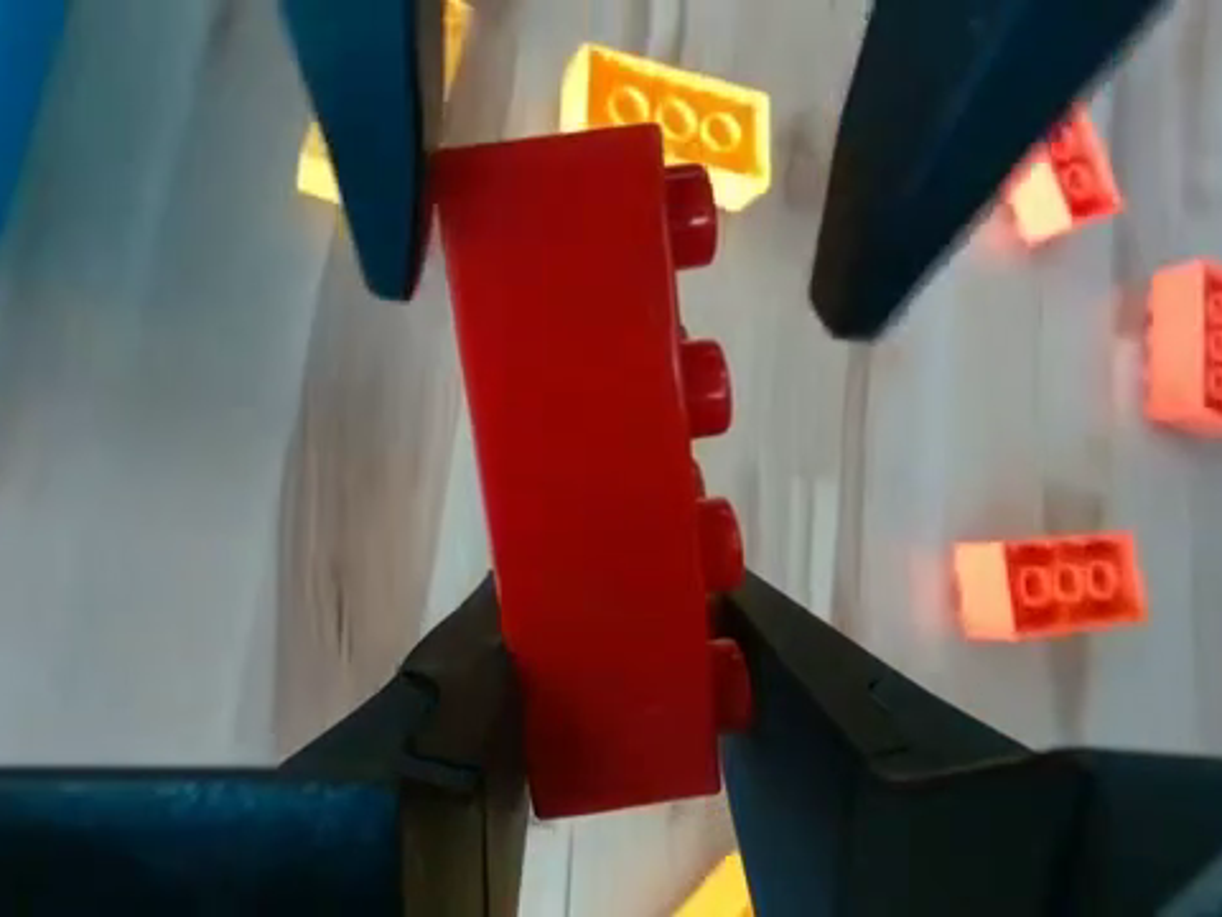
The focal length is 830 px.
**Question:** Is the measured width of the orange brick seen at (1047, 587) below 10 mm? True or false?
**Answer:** false

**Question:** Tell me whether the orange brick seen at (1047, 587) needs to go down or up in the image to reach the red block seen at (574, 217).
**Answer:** up

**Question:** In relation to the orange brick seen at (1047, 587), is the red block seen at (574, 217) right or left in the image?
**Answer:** left

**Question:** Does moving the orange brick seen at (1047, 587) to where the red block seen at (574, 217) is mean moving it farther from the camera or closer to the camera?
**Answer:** closer

